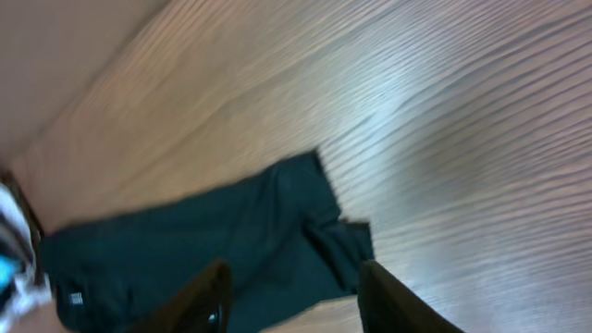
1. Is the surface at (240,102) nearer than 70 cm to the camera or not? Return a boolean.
True
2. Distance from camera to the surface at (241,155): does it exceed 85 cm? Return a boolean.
False
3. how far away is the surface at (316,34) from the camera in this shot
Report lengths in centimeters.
32.9 cm
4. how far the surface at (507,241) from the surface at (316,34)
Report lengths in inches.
11.5 in
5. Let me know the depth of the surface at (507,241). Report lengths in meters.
0.297 m
